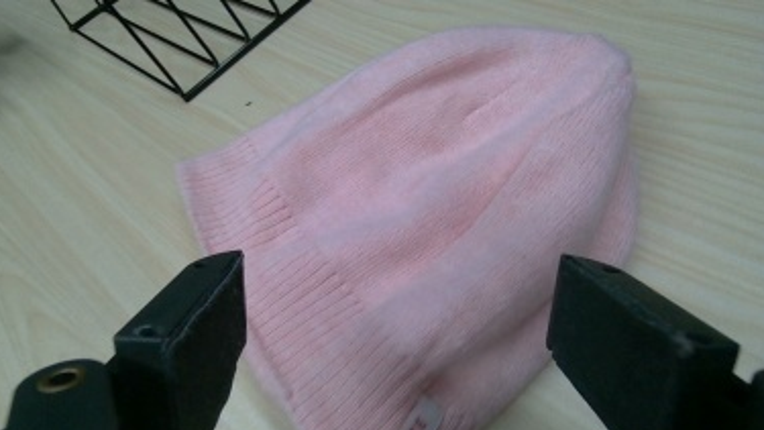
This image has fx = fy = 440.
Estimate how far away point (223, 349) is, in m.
0.082
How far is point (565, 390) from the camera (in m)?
0.162
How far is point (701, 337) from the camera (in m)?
0.063
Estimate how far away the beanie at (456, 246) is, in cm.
19.8
